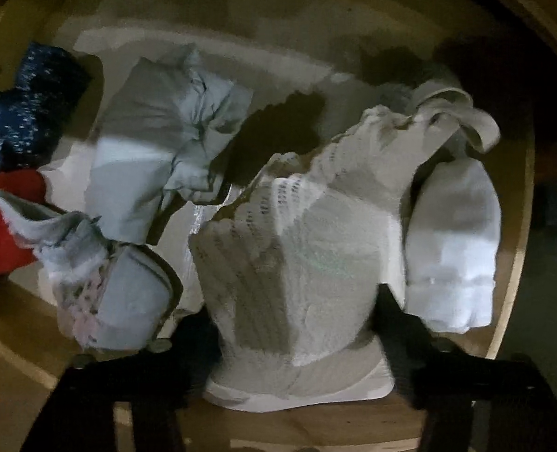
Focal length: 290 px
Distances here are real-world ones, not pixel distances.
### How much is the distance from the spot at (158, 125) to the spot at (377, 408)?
approx. 8.8 in

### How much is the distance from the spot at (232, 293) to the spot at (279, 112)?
approx. 4.5 in

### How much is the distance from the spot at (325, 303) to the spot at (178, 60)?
approx. 6.5 in

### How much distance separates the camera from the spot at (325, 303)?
approx. 3.7 in

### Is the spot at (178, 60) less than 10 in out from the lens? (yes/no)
yes

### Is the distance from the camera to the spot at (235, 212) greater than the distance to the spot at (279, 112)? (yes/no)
no

